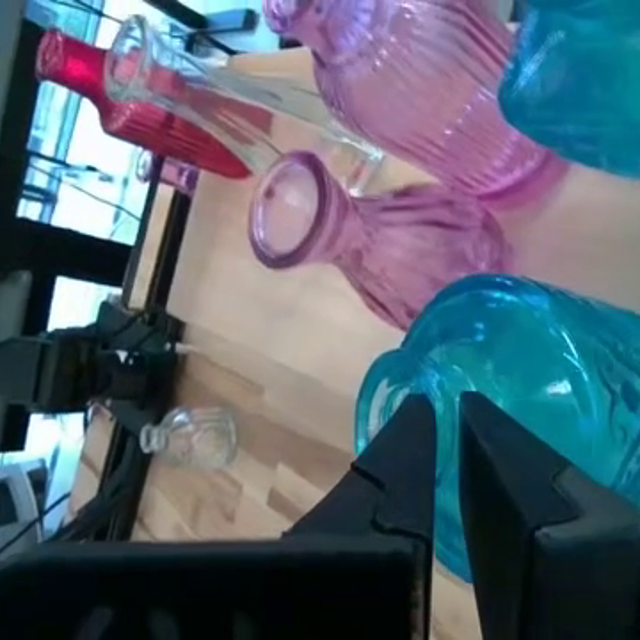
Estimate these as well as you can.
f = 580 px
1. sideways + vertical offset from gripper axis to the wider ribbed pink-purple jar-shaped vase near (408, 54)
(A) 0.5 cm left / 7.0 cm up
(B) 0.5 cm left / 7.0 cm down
A
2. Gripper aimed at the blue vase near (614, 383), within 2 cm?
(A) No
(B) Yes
A
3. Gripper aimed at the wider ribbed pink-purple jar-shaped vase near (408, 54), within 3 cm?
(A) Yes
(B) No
B
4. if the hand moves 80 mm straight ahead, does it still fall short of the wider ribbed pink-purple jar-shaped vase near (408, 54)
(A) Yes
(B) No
A
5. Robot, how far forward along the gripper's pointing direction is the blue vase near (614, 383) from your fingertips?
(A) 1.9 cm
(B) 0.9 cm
A
